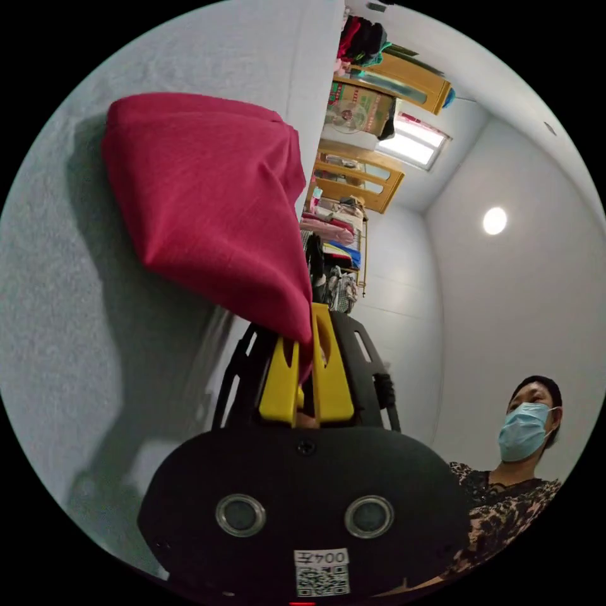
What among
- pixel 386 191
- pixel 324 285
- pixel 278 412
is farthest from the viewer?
pixel 386 191

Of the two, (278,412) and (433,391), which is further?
(433,391)

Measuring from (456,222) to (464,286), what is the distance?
1171 mm

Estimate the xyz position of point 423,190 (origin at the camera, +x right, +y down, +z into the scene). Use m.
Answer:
(2.352, -2.307, 2.616)

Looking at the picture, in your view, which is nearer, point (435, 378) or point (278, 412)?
point (278, 412)

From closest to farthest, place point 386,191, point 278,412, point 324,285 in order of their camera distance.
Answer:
1. point 278,412
2. point 324,285
3. point 386,191

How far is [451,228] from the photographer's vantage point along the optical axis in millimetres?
2285

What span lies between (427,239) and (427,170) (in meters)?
1.378

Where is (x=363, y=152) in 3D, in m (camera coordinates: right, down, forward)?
(0.977, -2.587, 2.208)

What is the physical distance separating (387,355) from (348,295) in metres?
1.009

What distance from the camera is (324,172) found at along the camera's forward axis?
2697 mm

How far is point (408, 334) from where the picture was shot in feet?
7.368

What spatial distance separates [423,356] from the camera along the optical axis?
2.170 meters

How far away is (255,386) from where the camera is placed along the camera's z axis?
7.0cm

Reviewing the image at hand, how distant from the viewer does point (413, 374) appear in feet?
6.856

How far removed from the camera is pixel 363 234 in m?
2.639

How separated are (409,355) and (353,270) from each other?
1.406 metres

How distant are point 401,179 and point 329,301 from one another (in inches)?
96.75

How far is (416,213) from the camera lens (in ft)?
10.099

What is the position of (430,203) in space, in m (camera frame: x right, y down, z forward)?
(2.625, -2.167, 2.799)

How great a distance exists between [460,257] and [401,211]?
61.57 inches

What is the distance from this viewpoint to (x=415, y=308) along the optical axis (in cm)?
237.4

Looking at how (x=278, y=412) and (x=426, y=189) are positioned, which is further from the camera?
(x=426, y=189)
